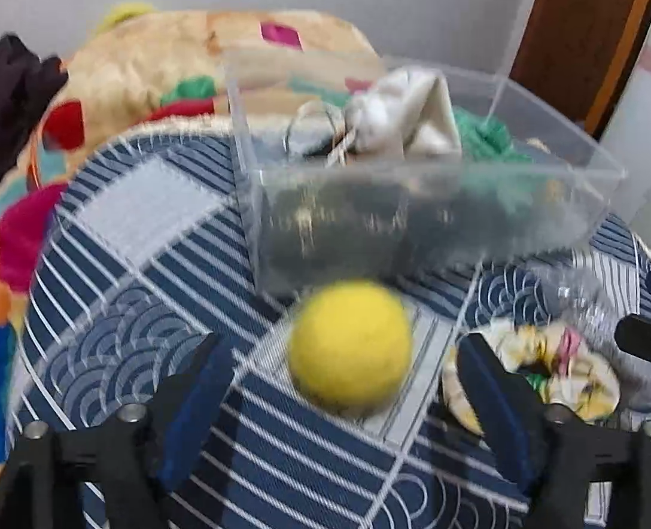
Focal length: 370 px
1. Is the patchwork blanket at [201, 48] more in the foreground than the blue-and-white patterned cloth at [320, 480]? Yes or no?
No
2. how far away is the yellow ball at [349, 350] from the camera in this shot
Give it in cm.
Maybe 12.7 cm.
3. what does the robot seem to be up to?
It looks like it's about to pick up the yellow ball, maybe to put it in the clear bin.
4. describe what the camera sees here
Black gripper fingers over a blue-and-white patterned cloth with a yellow ball, a floral scrunchie and a clear plastic bin holding some fabric items, with a colorful cloth behind.
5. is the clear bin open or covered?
open, no lid on
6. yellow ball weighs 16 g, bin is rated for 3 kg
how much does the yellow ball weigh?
The yellow ball weighs 16 g.
